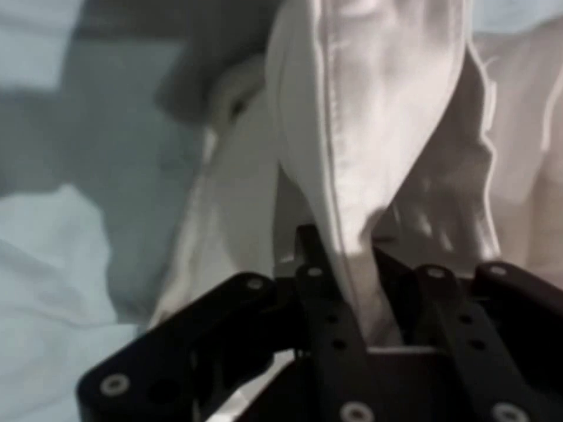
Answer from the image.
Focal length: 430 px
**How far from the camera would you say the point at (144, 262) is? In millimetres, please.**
about 268 mm

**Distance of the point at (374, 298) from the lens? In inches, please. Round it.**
about 5 in

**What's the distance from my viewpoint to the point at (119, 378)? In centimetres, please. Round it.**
about 8 cm

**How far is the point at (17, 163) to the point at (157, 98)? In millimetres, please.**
about 71 mm

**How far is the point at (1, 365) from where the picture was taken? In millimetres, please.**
about 232 mm

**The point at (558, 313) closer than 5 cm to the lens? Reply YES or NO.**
NO

